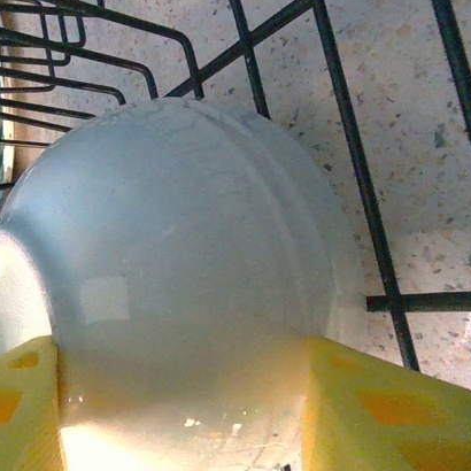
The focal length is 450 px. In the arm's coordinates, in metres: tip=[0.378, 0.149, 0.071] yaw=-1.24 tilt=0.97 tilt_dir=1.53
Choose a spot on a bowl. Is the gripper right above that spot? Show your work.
Bowl: pixel (180, 264)
Going straight down, the gripper lands at: (188, 366)
Error right in the picture ≈ 0.004 m
Error up in the picture ≈ 0.024 m
Picture right, in the arm's axes = (cos(yaw), sin(yaw)) = (cos(-1.24), sin(-1.24)) = (0.325, -0.946)
Picture up, in the arm's axes = (-sin(yaw), cos(yaw)) = (0.946, 0.325)
Move = error right × picture right + error up × picture up = 0.004 × (0.325, -0.946) + 0.024 × (0.946, 0.325) = (0.024, 0.004) m
New position = tip + move = (0.378, 0.149) + (0.024, 0.004) = (0.402, 0.153) m
Distance to move = √(0.024² + 0.004²) = 0.024 m
Lined up (within 0.02 m)? 0.024 ≥ 0.02, so no
